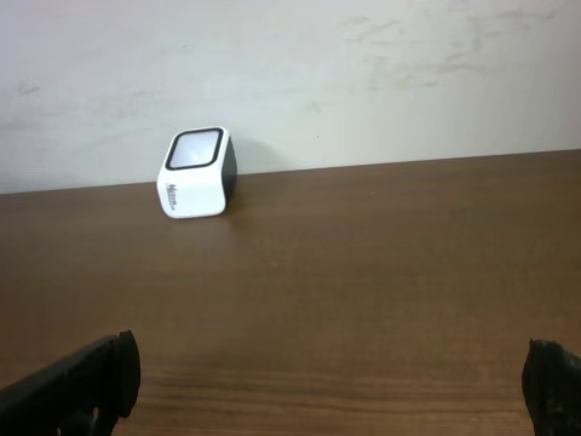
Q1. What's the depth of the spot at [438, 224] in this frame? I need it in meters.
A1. The camera is 0.435 meters from the spot at [438, 224].

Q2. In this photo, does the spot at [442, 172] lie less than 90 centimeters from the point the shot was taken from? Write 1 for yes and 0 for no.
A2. 1

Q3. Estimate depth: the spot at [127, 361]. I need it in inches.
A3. The camera is 3.9 inches from the spot at [127, 361].

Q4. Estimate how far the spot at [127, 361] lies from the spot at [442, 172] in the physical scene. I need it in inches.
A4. Roughly 20.6 inches.

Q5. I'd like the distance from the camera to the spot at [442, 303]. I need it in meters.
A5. Looks like 0.330 meters.

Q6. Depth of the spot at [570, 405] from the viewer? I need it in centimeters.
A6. Roughly 7.3 centimeters.

